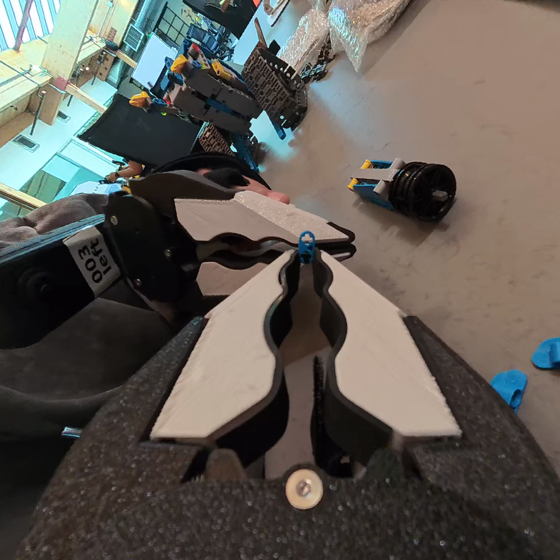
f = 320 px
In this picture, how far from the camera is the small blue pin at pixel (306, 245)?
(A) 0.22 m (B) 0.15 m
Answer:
B
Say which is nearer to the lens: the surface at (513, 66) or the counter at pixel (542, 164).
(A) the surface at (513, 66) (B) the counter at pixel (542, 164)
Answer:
B
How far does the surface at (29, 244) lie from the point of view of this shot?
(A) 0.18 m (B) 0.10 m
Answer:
A
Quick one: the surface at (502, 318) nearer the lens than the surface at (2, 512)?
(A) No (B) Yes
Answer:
B
